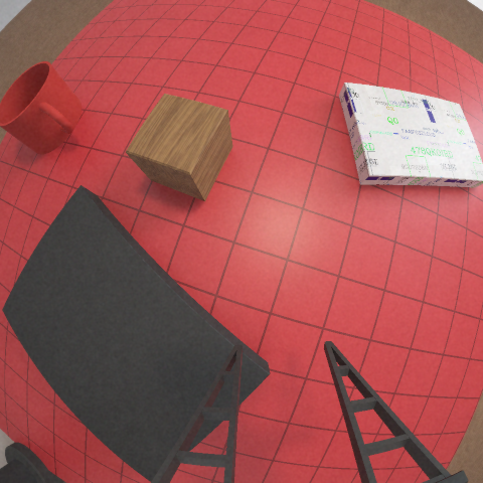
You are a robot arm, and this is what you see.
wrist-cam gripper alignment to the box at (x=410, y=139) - Right by 14.2 cm and up by 12.8 cm
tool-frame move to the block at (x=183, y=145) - Left by 6.8 cm, up by 11.2 cm and forward by 7.6 cm
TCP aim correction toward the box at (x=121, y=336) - Left by 12.5 cm and down by 2.6 cm
